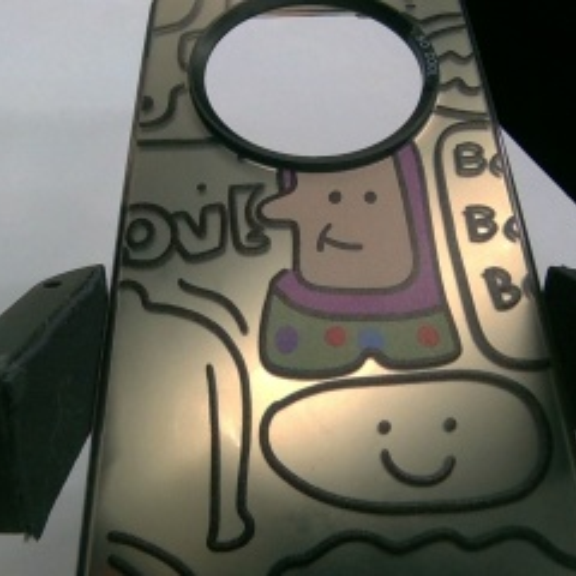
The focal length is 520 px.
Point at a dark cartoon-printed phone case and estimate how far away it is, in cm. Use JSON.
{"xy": [334, 435], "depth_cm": 7.8}
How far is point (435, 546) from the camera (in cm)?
7.4
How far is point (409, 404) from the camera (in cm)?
8.0
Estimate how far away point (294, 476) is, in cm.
7.5
